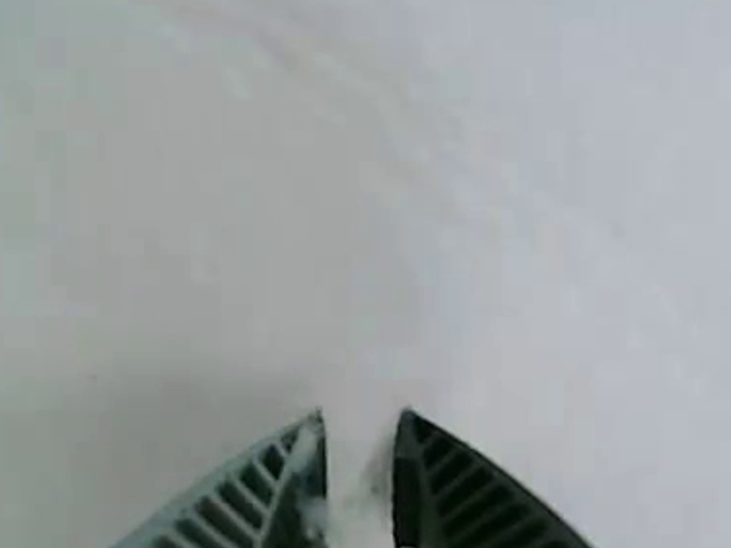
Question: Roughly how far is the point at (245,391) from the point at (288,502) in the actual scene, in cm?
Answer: 3.7

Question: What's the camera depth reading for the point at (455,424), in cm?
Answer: 14.5

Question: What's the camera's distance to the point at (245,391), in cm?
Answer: 14.7

